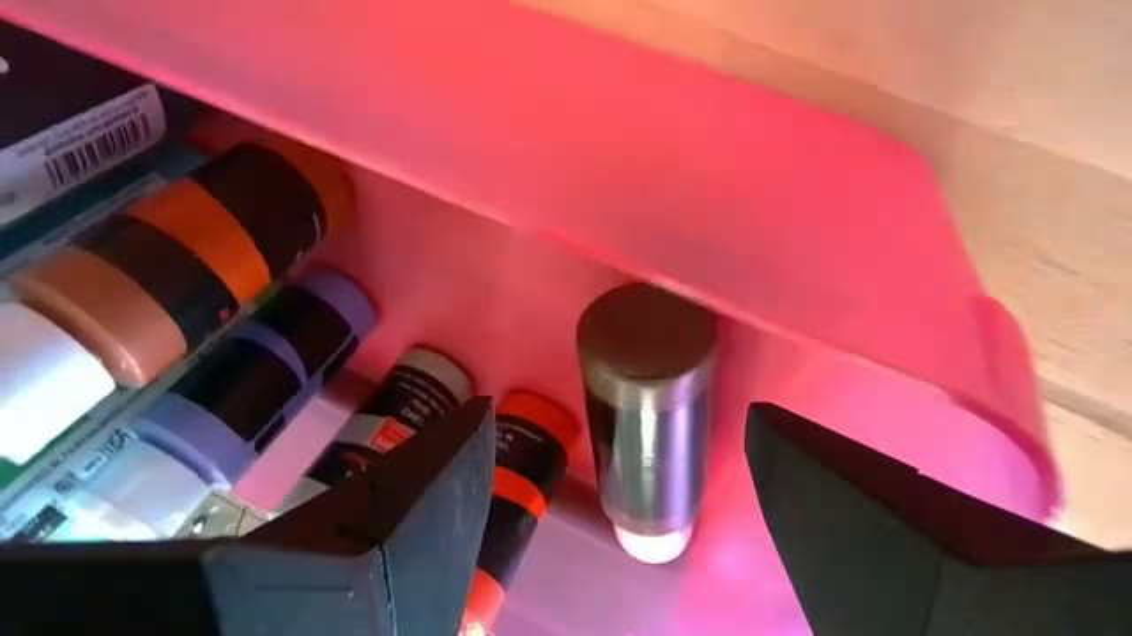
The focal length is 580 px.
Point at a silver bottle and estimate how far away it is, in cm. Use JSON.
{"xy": [646, 421], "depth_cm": 14.4}
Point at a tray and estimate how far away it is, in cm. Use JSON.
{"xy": [849, 195], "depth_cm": 8.3}
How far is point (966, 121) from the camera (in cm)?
9.6
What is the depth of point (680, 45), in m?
0.106
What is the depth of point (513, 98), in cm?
8.3
